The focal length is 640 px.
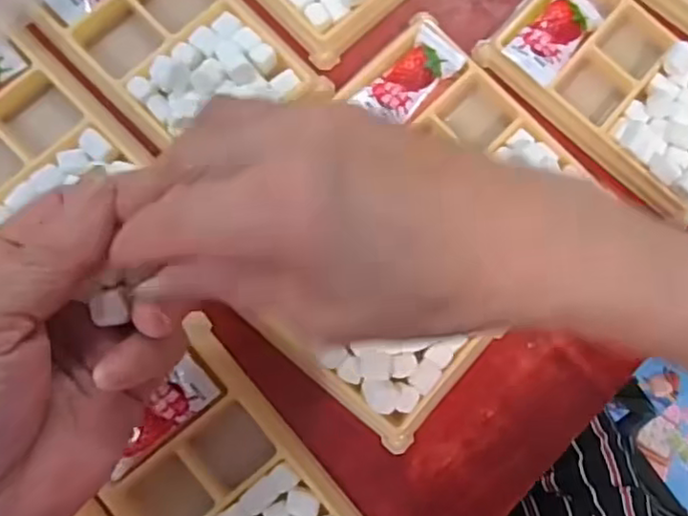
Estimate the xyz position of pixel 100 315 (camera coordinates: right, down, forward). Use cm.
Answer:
(-7.8, 1.9, 23.8)

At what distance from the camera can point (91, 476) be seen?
23.1 cm

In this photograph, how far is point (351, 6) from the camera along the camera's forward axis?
1.050 feet

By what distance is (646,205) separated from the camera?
0.997 ft

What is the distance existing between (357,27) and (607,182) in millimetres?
147

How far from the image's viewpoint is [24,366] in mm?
209

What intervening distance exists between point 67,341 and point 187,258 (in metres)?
0.066

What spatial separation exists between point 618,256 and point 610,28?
0.580 ft

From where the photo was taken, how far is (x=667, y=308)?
0.189m

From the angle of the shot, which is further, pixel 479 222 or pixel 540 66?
pixel 540 66

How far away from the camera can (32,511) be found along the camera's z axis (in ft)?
0.713

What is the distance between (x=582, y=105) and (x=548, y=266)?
170 millimetres

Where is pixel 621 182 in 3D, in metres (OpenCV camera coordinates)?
(0.141, -0.038, 0.305)

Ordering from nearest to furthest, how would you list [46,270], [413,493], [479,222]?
[479,222] → [46,270] → [413,493]

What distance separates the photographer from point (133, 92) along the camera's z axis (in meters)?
0.322

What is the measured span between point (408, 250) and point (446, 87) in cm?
16.4

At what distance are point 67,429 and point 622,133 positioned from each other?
0.857 ft

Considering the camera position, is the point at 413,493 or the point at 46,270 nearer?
the point at 46,270

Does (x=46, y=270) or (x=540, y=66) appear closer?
(x=46, y=270)

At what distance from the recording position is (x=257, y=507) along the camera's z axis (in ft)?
0.951

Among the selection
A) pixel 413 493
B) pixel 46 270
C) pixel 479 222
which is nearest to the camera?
pixel 479 222

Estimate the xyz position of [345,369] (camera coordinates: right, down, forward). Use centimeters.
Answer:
(0.3, 5.0, 29.7)

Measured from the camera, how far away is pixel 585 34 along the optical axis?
30.9cm
